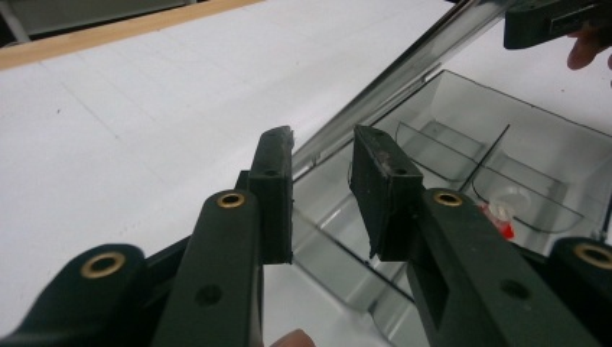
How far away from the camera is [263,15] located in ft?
1.359

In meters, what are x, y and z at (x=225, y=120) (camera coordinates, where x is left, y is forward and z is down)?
(0.063, 0.250, -0.042)

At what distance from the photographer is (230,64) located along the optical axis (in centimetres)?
31.4

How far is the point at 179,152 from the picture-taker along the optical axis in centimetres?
22.1

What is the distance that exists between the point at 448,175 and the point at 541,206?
61mm

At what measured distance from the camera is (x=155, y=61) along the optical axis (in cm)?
30.8

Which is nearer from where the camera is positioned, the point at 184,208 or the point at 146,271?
the point at 146,271

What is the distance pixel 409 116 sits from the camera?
0.744 feet

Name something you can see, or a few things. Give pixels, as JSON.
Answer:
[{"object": "lid", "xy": [404, 68]}]

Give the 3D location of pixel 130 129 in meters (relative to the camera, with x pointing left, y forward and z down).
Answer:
(0.131, 0.235, -0.033)

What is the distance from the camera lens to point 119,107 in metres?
0.252

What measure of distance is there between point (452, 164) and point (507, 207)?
47 mm

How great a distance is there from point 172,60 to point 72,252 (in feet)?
0.703

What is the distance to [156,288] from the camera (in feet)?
0.206

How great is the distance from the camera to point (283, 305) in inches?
6.00

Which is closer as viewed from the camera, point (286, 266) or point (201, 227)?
point (201, 227)

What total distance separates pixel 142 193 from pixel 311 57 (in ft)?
0.744

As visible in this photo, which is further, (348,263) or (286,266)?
(286,266)
